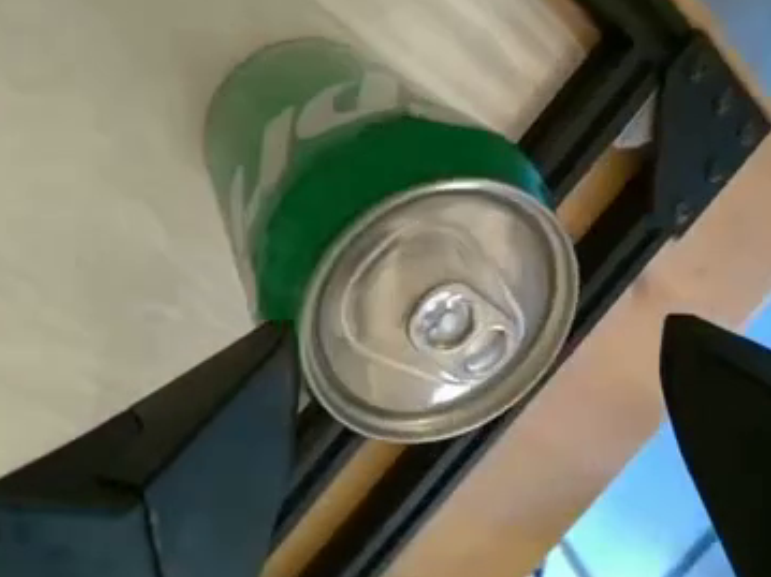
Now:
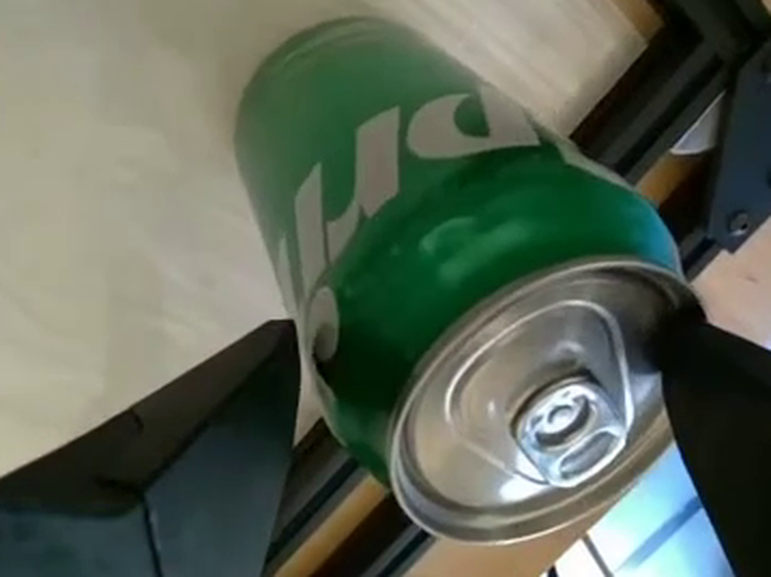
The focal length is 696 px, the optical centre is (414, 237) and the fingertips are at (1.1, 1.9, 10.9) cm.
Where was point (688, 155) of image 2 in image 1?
[629, 149]
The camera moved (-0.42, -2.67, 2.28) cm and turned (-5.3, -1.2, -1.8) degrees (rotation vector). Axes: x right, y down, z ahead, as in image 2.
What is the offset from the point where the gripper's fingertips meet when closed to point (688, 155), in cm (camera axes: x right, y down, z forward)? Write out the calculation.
Same point in image 1: (629, 149)
Lens distortion: small
With the camera's turn undone = (629, 149) rotated by (5.3, 1.2, 1.8) degrees = (652, 89)
Parallax in y = 89 - 155 = -66 px
Pixels from centre = 89 - 237 = -148 px
Depth = (focal length * move down - pixels from centre * move ahead) / parallax = (696 * (-2.67) - (-148) * 2.28) / (-66) = (-1858.32 - (-337.44)) / (-66) = -1520.88 / (-66) = 23.0 cm
Right of the camera = (x - centre x) * depth / focal length = (688 - 414) * 23.0 / 696 = 9.1 cm
Down from the camera = (y - centre y) * depth / focal length = (155 - 237) * 23.0 / 696 = -2.7 cm
From the fingertips = (right, down, depth) - fingertips = (9.1, -2.7, 23.0) - (1.1, 1.9, 10.9) = (8.0, -4.6, 12.1) cm
Between the fingers? no
